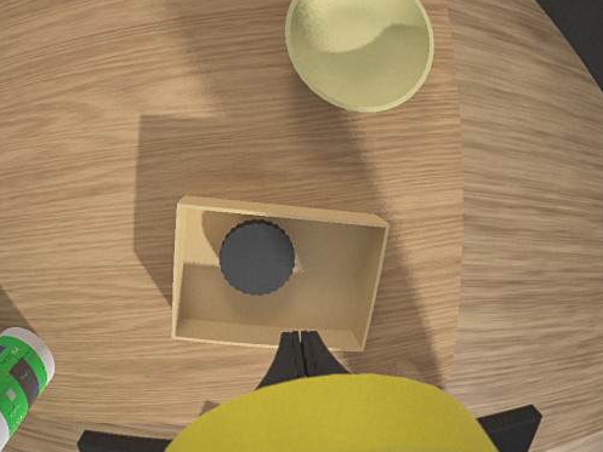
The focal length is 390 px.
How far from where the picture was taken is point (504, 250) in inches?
11.09

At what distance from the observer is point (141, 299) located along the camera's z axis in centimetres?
25.1

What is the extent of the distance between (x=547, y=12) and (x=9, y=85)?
0.40 metres

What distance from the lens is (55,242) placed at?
23.4 centimetres

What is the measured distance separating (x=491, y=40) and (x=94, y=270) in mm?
326

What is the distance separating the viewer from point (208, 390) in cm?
27.5

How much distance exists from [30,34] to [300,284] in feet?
0.83

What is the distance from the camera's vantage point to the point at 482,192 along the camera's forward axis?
26.7cm

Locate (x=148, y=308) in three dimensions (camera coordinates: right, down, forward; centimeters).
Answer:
(-10.4, 5.8, 25.4)

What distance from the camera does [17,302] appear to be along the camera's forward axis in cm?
23.9

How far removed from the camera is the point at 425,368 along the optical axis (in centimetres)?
29.6

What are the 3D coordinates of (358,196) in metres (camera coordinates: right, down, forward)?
(0.037, -0.019, 0.254)

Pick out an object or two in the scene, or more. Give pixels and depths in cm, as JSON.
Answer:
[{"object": "bowl", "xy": [359, 38], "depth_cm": 22.6}, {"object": "cap", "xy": [256, 257], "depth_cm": 23.9}, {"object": "tray", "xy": [305, 302], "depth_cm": 26.4}, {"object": "box", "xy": [598, 3], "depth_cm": 18.8}]

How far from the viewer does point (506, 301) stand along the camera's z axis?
294mm

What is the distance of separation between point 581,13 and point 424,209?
0.20 metres
